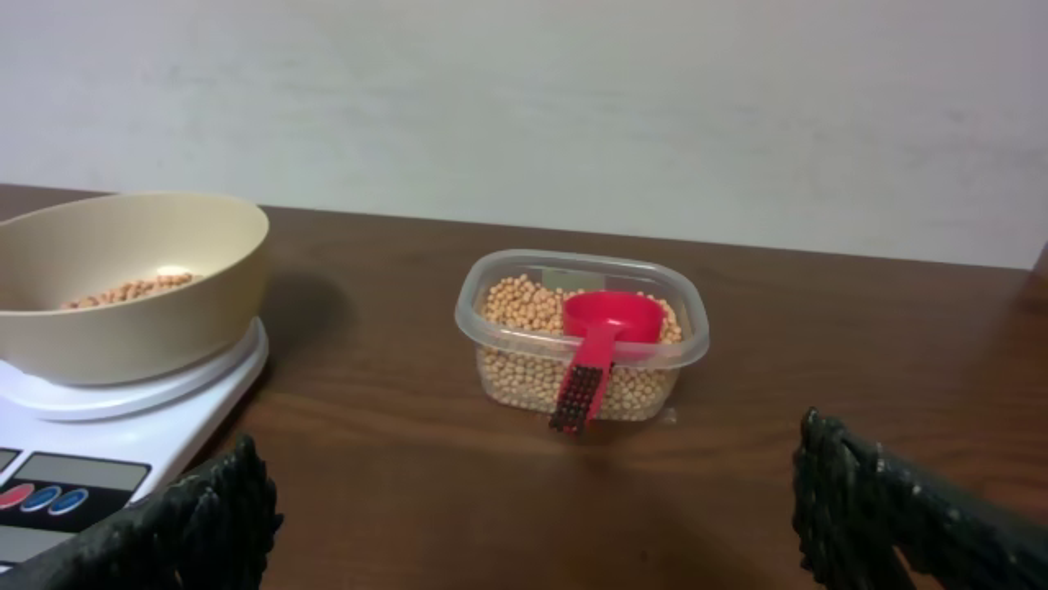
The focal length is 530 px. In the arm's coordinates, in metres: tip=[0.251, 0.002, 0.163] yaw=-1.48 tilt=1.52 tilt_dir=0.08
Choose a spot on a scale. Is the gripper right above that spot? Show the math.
Scale: pixel (100, 443)
Going straight down, the gripper lands: below the picture
Error right in the picture ~ -0.219 m
Error up in the picture ~ 0.145 m
Picture right, in the arm's axes = (cos(yaw), sin(yaw)) = (cos(-1.48), sin(-1.48)) = (0.091, -0.996)
Picture up, in the arm's axes = (-sin(yaw), cos(yaw)) = (0.996, 0.091)
Move = error right * picture right + error up * picture up = -0.219 * (0.091, -0.996) + 0.145 * (0.996, 0.091) = (0.124, 0.231) m
Goal = tip + move = (0.251, 0.002) + (0.124, 0.231) = (0.375, 0.233) m
Length of the move = sqrt(0.124**2 + 0.231**2) = 0.262 m
Lined up (within 0.02 m)? 0.262 >= 0.02, so no
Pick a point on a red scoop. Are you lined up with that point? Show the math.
Red scoop: pixel (609, 317)
Going straight down, the gripper lands: below the picture
Error right in the picture ~ 0.066 m
Error up in the picture ~ 0.243 m
Picture right, in the arm's axes = (cos(yaw), sin(yaw)) = (cos(-1.48), sin(-1.48)) = (0.091, -0.996)
Picture up, in the arm's axes = (-sin(yaw), cos(yaw)) = (0.996, 0.091)
Move = error right * picture right + error up * picture up = 0.066 * (0.091, -0.996) + 0.243 * (0.996, 0.091) = (0.248, -0.044) m
Goal = tip + move = (0.251, 0.002) + (0.248, -0.044) = (0.499, -0.042) m
Length of the move = sqrt(0.248**2 + (-0.044)**2) = 0.252 m
Lined up (within 0.02 m)? 0.252 >= 0.02, so no
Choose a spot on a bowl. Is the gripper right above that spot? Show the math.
Bowl: pixel (89, 245)
Going straight down, the gripper lands: below the picture
Error right in the picture ~ -0.298 m
Error up in the picture ~ 0.272 m
Picture right, in the arm's axes = (cos(yaw), sin(yaw)) = (cos(-1.48), sin(-1.48)) = (0.091, -0.996)
Picture up, in the arm's axes = (-sin(yaw), cos(yaw)) = (0.996, 0.091)
Move = error right * picture right + error up * picture up = -0.298 * (0.091, -0.996) + 0.272 * (0.996, 0.091) = (0.244, 0.322) m
Goal = tip + move = (0.251, 0.002) + (0.244, 0.322) = (0.495, 0.324) m
Length of the move = sqrt(0.244**2 + 0.322**2) = 0.404 m
Lined up (within 0.02 m)? 0.404 >= 0.02, so no
